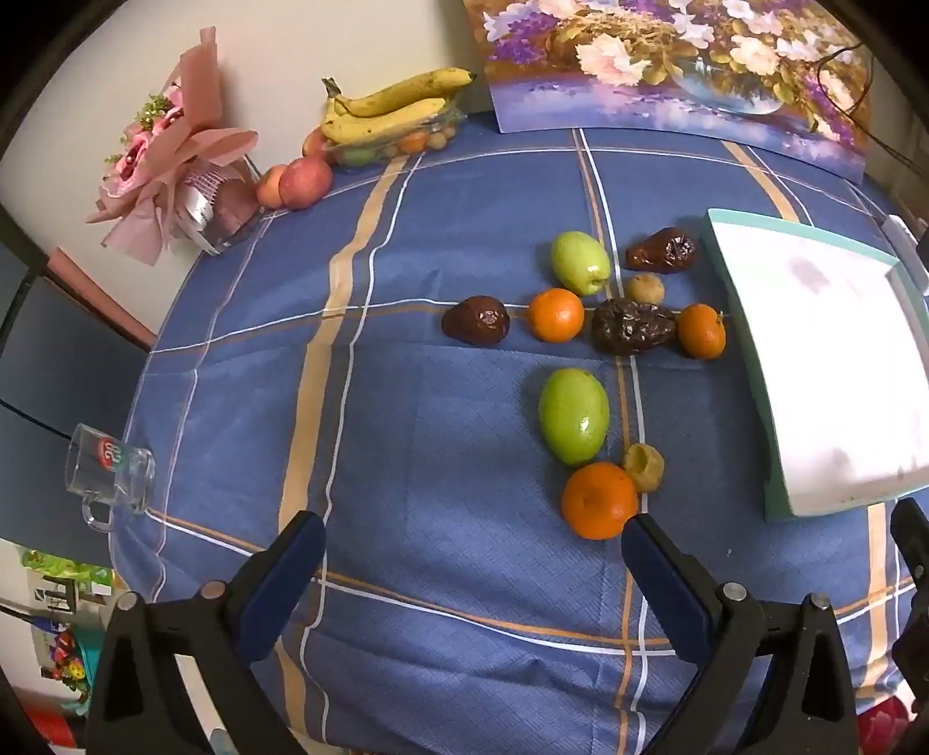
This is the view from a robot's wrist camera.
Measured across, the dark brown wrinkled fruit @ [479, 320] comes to 1.2 inches.
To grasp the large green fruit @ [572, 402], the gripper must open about 1.4 inches.
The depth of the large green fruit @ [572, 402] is 6.9 inches.
